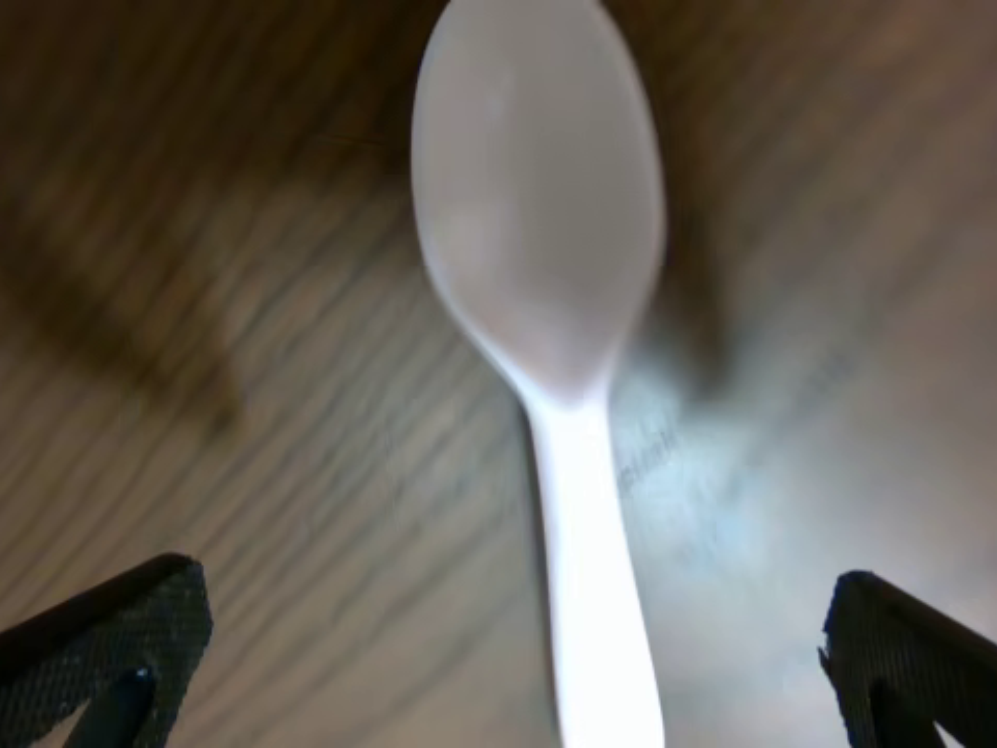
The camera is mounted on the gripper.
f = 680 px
- I need the offset from my fingertips to the white spoon at pixel x=539, y=190 along my own left/right, up/down and forward/back axes. A rough figure will do. Say it as you would aloud.
- right by zero centimetres, up by five centimetres and forward by two centimetres
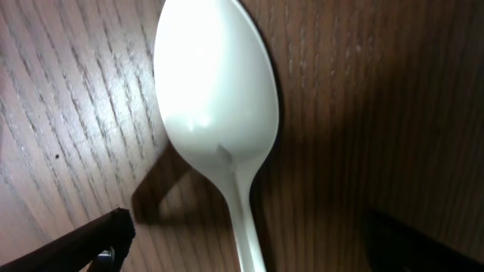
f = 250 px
- I need the offset from my fingertips to the spoon at pixel x=215, y=83 along my own left/right, up/down and forward/back axes. A rough figure will do. Say it as you would aloud.
- left by one centimetre, up by five centimetres and forward by zero centimetres
